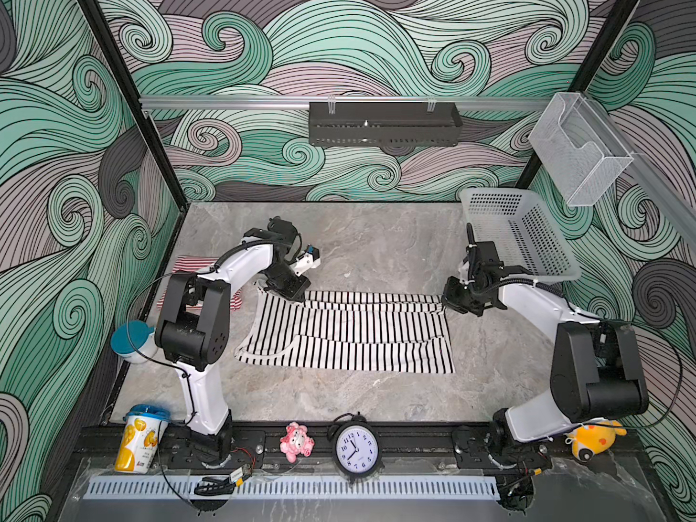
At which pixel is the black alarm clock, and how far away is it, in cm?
(357, 448), 73.0 cm
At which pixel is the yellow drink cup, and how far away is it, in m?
(144, 424), 0.718 m
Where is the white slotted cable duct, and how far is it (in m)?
(482, 487), 0.709 m
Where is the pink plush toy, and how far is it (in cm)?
(295, 442), 72.6 cm
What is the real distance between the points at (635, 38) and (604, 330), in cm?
70.3
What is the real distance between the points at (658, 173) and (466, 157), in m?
0.493
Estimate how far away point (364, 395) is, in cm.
82.5
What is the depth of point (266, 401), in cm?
81.9
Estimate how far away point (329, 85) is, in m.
0.949
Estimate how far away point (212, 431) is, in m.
0.626
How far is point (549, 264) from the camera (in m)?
1.028
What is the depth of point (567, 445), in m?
0.735
